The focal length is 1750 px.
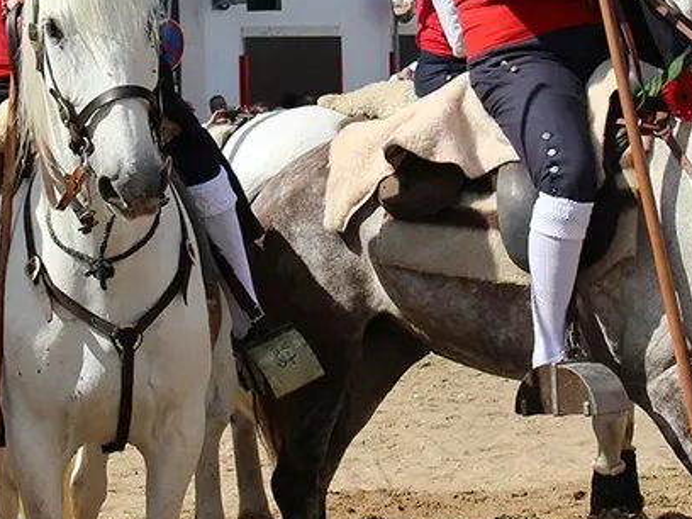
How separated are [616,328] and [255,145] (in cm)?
260

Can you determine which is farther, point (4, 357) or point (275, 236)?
point (275, 236)

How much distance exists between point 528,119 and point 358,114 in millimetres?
2473

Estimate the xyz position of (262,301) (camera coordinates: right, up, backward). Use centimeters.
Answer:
(-29, -14, -614)

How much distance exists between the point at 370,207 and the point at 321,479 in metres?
0.94

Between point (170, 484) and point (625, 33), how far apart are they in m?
2.05

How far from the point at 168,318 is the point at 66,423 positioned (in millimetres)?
391

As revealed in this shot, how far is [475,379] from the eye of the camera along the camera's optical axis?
11509 millimetres

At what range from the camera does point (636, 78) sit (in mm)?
5572

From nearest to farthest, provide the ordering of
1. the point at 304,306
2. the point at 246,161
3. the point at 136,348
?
the point at 136,348
the point at 304,306
the point at 246,161

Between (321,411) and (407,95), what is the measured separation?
2185 mm

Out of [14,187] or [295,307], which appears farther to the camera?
[295,307]

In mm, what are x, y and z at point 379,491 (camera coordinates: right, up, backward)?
(154, -1091, -8371)

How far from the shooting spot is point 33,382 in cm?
470

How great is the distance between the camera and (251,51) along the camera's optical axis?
24124 millimetres

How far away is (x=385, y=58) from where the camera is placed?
83.4ft

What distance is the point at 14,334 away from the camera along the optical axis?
15.5ft

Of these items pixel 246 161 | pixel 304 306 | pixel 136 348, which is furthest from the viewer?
pixel 246 161

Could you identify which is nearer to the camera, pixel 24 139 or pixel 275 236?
pixel 24 139

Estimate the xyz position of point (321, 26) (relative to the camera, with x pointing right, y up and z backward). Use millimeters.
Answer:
(-350, 3313, -24718)

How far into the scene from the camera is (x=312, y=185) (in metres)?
6.21

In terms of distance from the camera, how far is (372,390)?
6311mm

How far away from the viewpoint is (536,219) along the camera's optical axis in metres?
5.23
